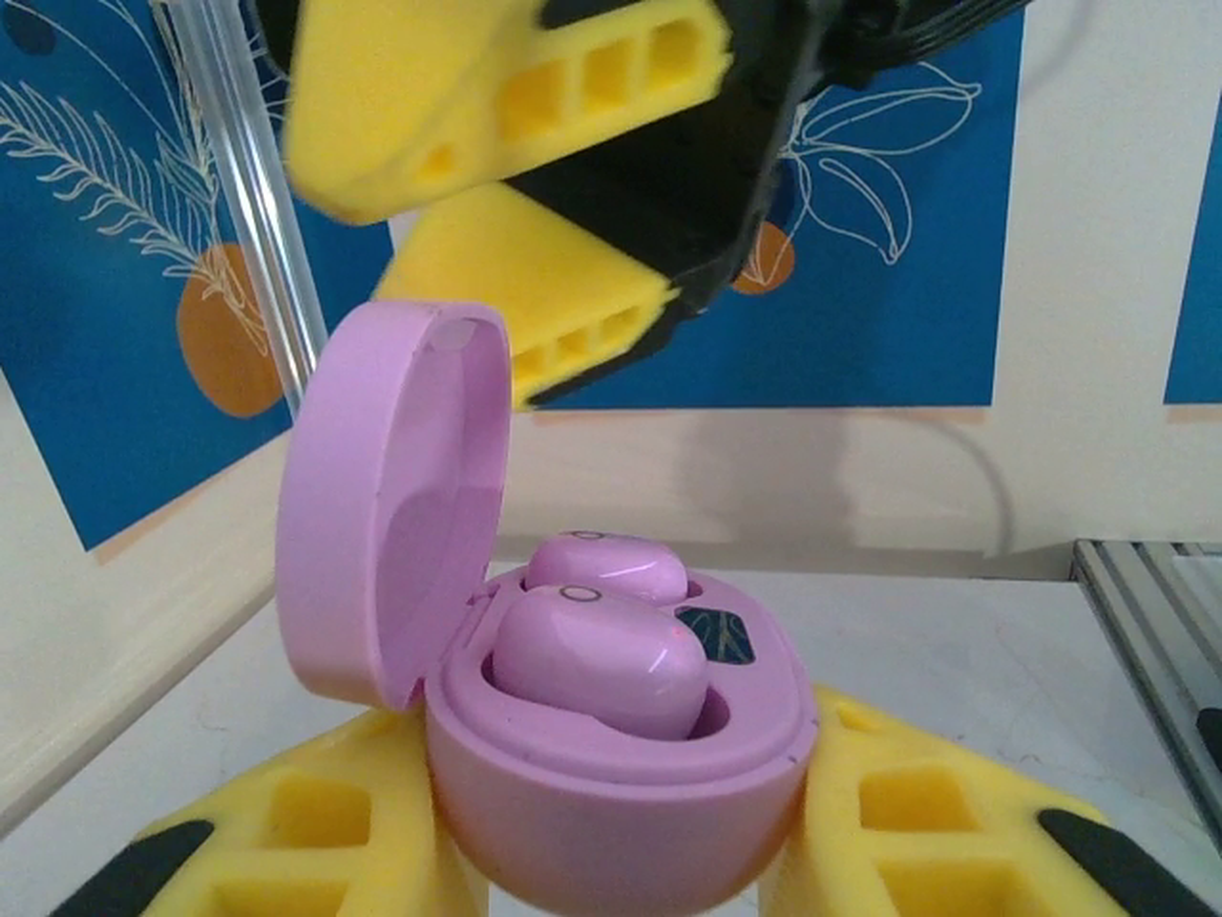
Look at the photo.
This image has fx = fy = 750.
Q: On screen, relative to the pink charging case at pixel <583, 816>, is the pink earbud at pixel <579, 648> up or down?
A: up
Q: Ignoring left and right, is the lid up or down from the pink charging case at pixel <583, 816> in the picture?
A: up
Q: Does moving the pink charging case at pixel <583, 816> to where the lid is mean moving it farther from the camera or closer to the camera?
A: farther
